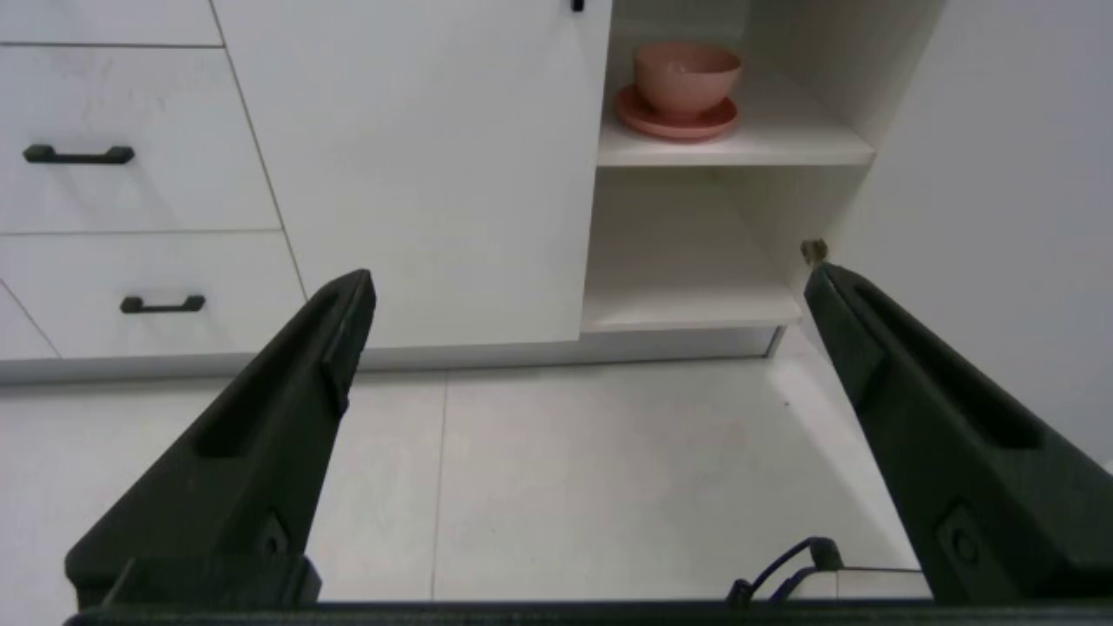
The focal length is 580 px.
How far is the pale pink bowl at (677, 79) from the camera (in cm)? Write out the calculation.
Real span ≈ 12.8 cm
Edge pixels: (635, 79), (736, 79)
Span in pixels = 736 − 635 = 101 px
Distance from the camera = focal length × real span / span in pixels = 580 × 12.8 / 101 = 73.5 cm
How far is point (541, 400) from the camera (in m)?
0.906
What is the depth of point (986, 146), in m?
0.600
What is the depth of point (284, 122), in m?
0.618
